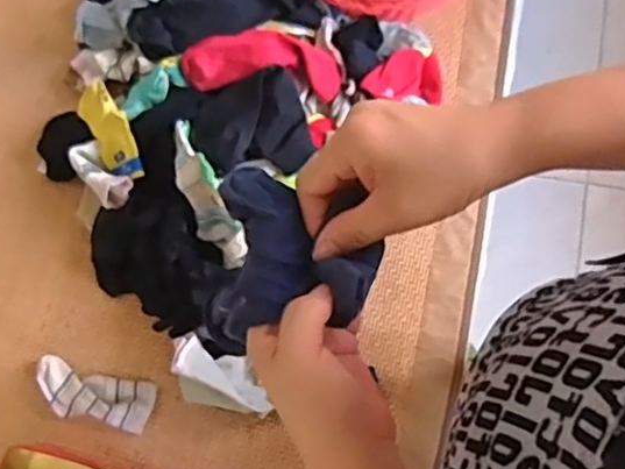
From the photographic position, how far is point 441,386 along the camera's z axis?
832 mm

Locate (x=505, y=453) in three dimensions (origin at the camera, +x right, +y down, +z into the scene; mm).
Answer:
(107, 123, 382)

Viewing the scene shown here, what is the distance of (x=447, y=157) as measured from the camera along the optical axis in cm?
35.2

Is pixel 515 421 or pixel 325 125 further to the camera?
pixel 325 125

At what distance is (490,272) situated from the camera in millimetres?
1493

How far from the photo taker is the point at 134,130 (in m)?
0.807

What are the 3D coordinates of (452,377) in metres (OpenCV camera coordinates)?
(0.169, 0.178, 0.838)

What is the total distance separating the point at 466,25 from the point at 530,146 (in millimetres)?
642

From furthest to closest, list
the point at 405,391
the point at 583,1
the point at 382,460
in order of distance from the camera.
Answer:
the point at 583,1 > the point at 405,391 > the point at 382,460

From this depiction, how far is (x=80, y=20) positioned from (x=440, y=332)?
606 millimetres

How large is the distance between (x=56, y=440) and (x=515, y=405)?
24.26 inches

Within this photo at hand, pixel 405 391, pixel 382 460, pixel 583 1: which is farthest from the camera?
pixel 583 1

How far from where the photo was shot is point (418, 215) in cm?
36.1

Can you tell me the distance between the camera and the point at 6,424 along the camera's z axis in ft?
2.650

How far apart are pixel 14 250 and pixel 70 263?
0.257 ft

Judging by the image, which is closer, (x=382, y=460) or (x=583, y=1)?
(x=382, y=460)

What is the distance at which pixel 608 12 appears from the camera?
5.005ft

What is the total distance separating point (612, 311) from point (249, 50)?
1.816 feet

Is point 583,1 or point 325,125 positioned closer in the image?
point 325,125

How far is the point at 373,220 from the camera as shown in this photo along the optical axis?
36.8 centimetres

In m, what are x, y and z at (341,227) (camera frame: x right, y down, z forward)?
(0.015, -0.003, 0.376)

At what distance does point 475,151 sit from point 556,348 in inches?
5.29

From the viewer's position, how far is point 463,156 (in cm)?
35.1
